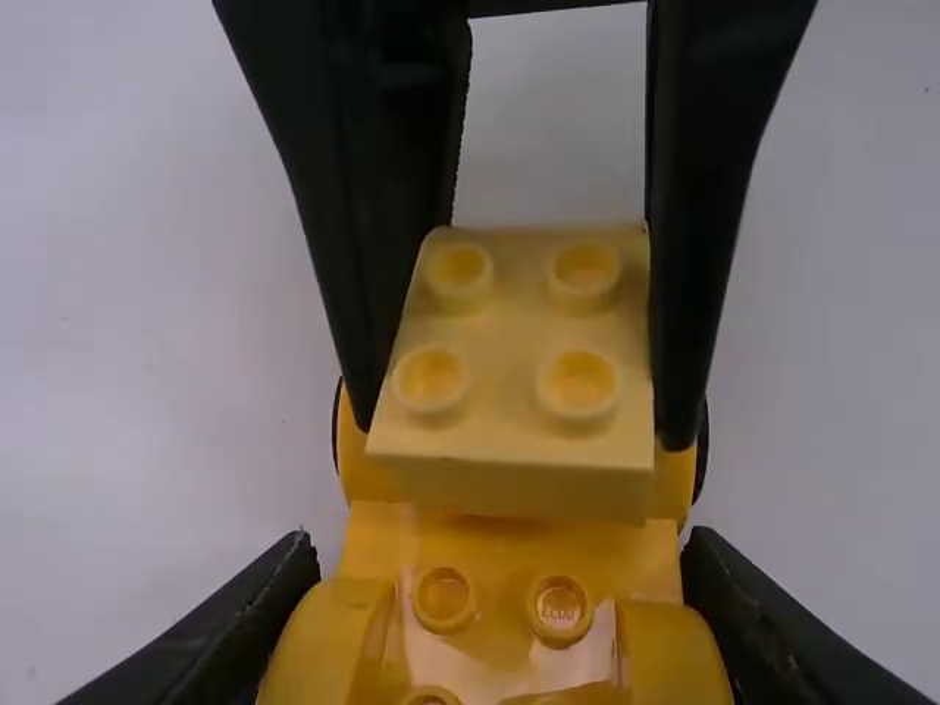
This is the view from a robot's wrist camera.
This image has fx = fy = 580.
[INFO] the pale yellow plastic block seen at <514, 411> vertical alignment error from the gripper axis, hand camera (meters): up: 0.03
